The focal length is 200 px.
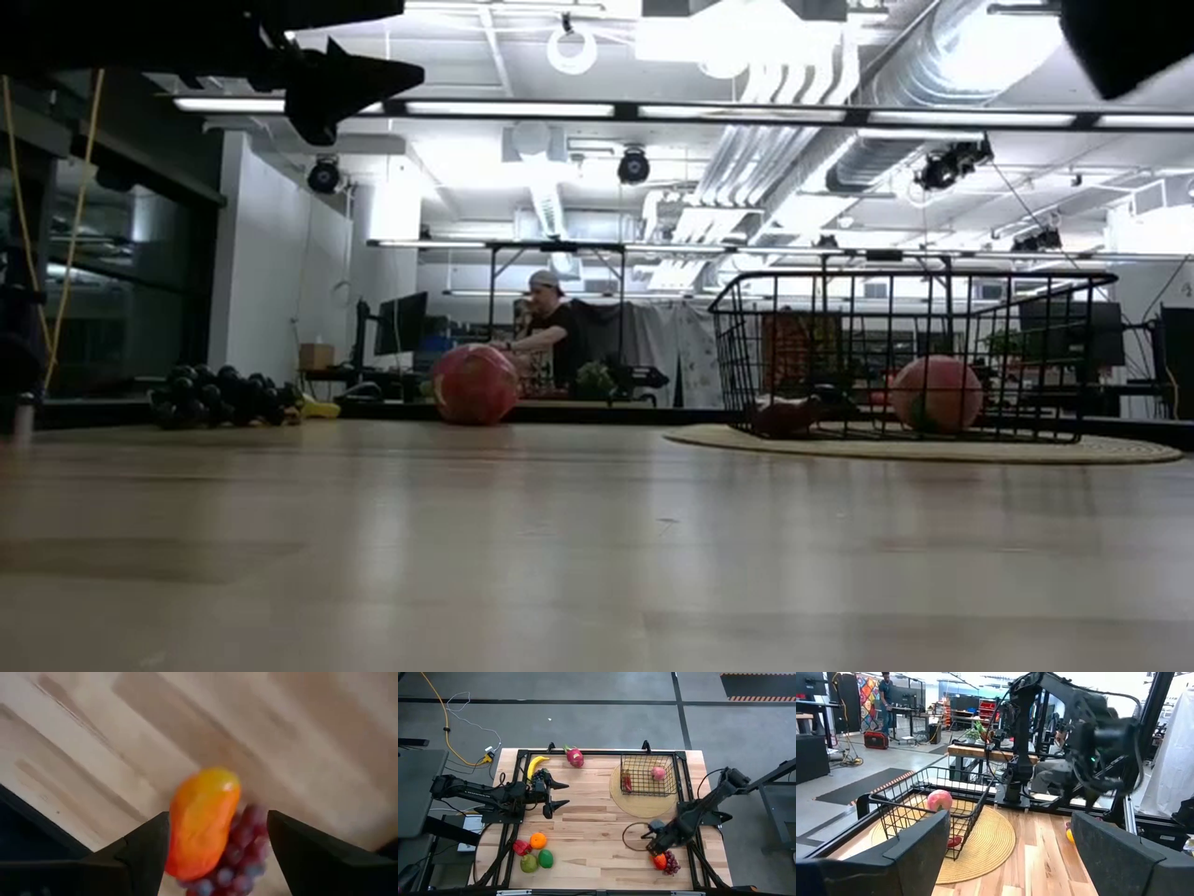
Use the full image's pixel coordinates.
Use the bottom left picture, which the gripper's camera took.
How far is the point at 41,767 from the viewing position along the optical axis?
0.231 meters

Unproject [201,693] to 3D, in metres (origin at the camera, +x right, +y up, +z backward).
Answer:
(-0.002, 0.080, -0.179)

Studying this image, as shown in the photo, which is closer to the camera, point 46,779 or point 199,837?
point 199,837

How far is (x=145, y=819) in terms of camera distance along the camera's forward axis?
0.781 ft

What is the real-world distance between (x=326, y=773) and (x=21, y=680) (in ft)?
1.013

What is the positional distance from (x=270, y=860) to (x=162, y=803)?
0.141 metres

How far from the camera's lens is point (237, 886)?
6.89 inches

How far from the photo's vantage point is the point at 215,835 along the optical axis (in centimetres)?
15.5

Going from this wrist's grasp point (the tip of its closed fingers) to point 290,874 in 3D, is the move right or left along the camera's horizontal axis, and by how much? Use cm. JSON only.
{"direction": "right", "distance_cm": 2.6}

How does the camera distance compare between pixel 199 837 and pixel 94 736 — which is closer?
pixel 199 837

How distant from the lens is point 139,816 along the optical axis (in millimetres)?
237

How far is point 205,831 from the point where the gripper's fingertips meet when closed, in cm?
4.7

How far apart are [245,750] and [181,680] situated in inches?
3.37

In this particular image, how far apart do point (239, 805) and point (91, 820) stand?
183mm

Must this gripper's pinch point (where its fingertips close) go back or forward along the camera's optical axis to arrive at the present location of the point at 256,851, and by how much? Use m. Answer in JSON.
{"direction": "forward", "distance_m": 0.070}

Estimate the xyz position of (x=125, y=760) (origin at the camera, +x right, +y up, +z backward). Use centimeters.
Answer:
(-8.2, 2.6, -21.3)

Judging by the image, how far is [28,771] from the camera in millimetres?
236

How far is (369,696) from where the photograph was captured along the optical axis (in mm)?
162

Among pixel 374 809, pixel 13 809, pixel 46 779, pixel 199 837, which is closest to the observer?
pixel 199 837

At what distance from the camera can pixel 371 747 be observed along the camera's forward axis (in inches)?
6.93

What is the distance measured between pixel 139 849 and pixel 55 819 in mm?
257

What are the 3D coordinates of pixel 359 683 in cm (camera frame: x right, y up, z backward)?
(12.5, 8.1, -16.0)

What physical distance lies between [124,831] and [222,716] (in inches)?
7.03

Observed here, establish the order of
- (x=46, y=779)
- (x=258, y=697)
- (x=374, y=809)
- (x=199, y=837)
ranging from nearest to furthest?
(x=199, y=837) → (x=258, y=697) → (x=374, y=809) → (x=46, y=779)

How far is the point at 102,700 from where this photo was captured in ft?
0.636

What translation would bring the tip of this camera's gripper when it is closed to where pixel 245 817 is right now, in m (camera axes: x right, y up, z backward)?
(0.029, -0.013, -0.081)
